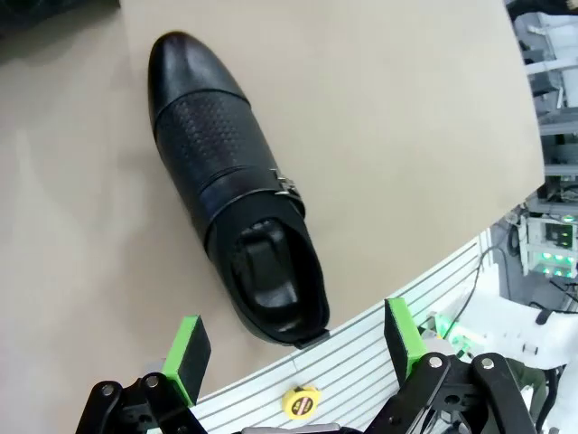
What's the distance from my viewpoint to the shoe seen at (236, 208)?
19.9 cm
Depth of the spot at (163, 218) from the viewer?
26.7 cm
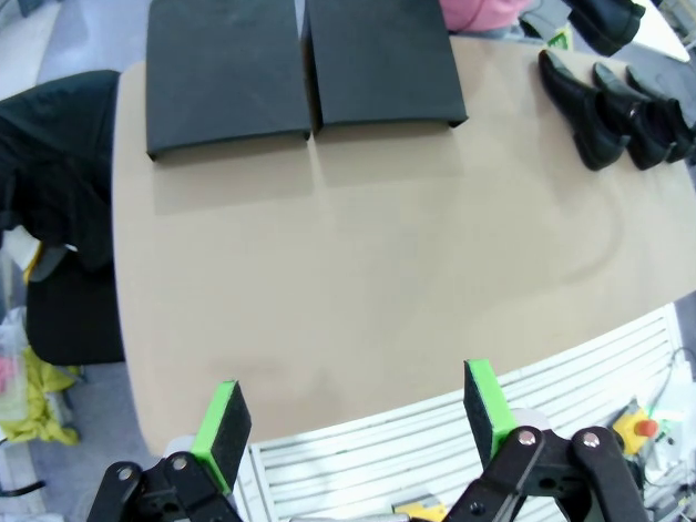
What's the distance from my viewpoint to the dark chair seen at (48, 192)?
75.2 cm
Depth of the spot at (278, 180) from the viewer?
53.6 cm
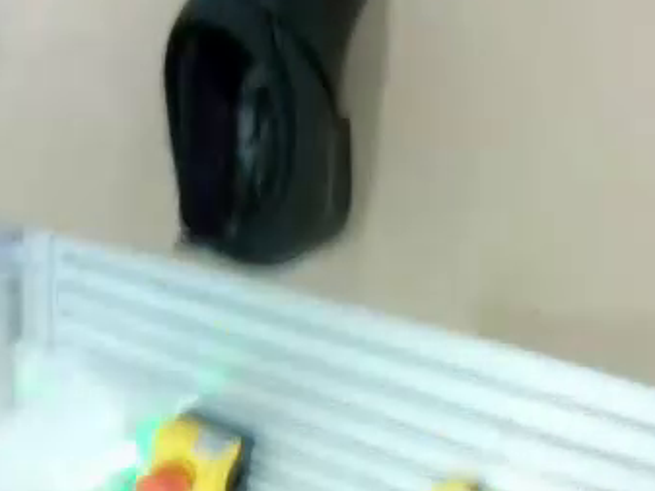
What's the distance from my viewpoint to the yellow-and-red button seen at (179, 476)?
56.2 cm
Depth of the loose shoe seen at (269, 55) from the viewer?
28.5 cm
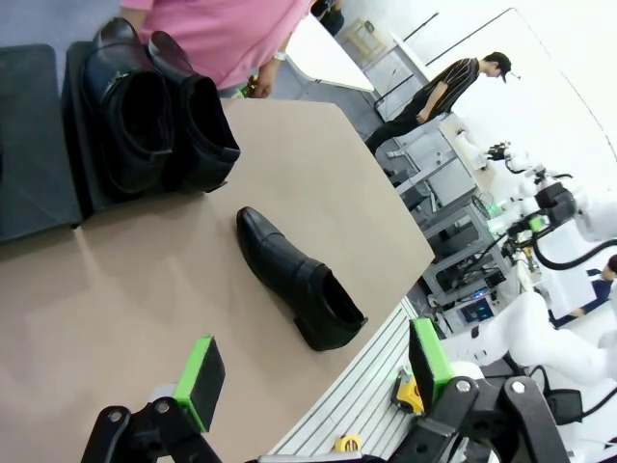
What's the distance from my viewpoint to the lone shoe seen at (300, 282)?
51.3 cm
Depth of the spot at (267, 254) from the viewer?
53.6 cm
